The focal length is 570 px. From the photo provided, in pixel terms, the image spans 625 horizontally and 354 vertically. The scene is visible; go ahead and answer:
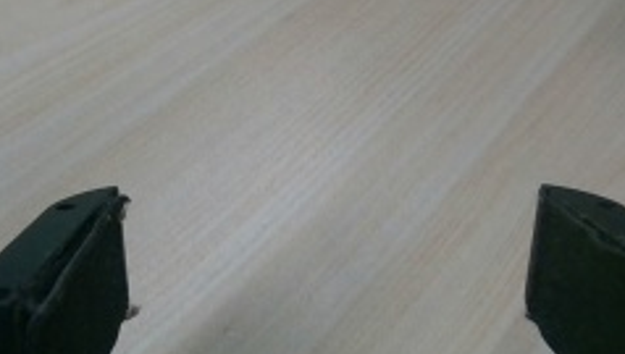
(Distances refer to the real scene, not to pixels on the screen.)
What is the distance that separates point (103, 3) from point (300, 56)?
0.07 m

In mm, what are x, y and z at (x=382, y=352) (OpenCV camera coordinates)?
(17, 44, 143)

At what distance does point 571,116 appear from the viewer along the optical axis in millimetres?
199

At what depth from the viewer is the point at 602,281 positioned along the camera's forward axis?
74mm

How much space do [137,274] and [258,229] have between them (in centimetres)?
3.4

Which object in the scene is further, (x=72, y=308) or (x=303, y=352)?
(x=303, y=352)

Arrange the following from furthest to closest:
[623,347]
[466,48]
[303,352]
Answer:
[466,48] → [303,352] → [623,347]

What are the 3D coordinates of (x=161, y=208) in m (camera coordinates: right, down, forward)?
(-0.041, 0.008, 0.151)

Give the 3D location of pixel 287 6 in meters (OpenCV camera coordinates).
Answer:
(-0.009, -0.060, 0.200)

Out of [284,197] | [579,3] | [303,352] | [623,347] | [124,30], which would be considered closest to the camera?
[623,347]

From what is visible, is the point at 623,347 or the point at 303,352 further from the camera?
the point at 303,352

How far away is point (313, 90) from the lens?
0.18m

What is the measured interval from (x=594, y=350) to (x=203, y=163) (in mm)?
113

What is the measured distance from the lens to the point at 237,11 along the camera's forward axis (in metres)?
0.19

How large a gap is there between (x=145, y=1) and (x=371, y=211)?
0.10 meters

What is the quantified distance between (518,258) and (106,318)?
0.12 meters

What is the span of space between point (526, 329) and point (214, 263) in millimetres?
85

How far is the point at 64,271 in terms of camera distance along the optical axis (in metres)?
0.07

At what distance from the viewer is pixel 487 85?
7.85 inches

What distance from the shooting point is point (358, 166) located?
6.74 inches

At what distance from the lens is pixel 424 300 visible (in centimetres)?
15.3

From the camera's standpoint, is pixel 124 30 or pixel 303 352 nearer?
pixel 303 352

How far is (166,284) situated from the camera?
14.1 cm
